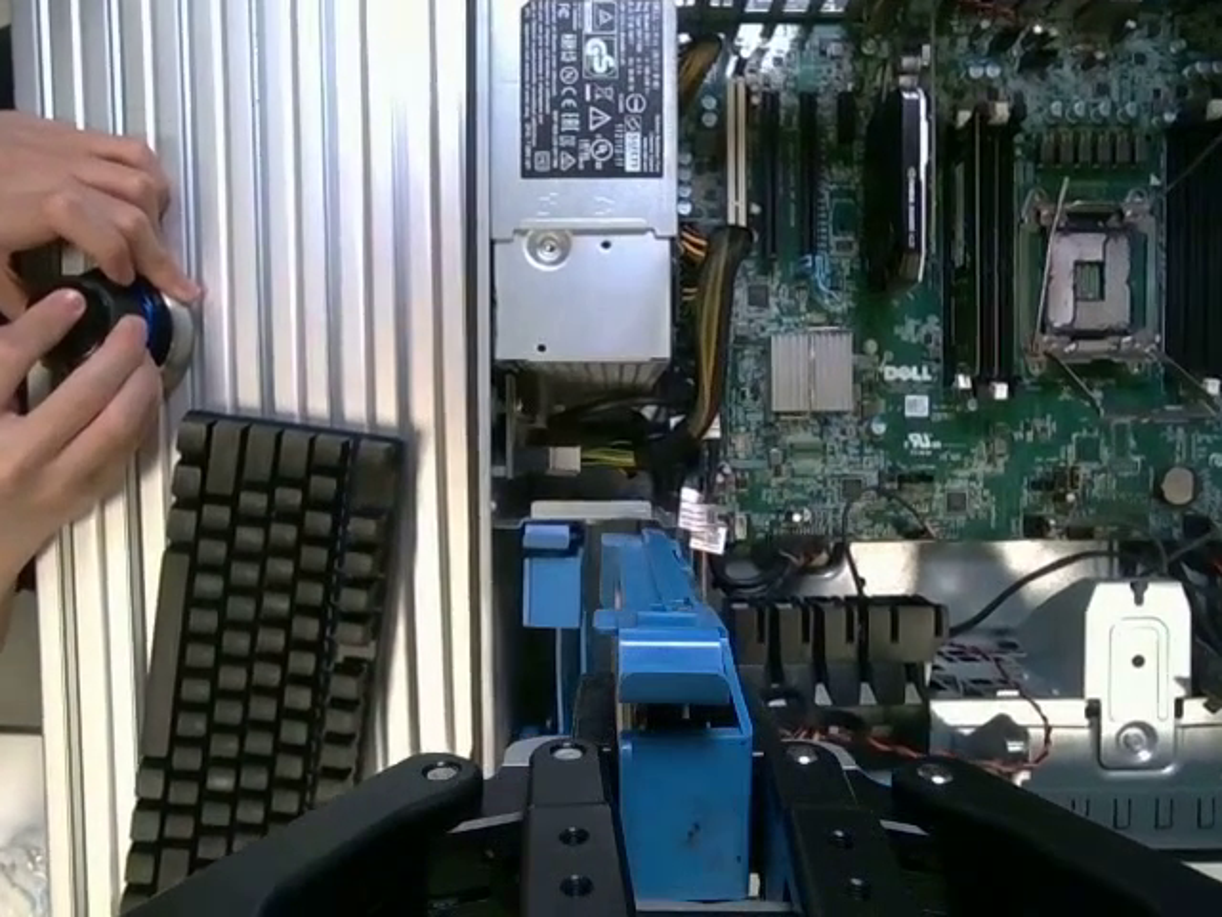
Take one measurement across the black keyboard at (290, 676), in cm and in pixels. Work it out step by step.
Actual size ≈ 12.0 cm
Opposite edges: (151, 659), (371, 687)
Apparent size = sqrt((371 - 151)^2 + (687 - 659)^2) = 222 px
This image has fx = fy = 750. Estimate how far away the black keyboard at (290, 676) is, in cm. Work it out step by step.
Distance = focal length * actual size / apparent size = 750 * 12.0 / 222 = 40.5 cm
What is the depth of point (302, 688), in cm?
40.6
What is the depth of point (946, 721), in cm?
33.9
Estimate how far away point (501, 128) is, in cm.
26.5
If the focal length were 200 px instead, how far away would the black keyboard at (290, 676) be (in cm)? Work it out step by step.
Distance = focal length * actual size / apparent size = 200 * 12.0 / 222 = 10.8 cm
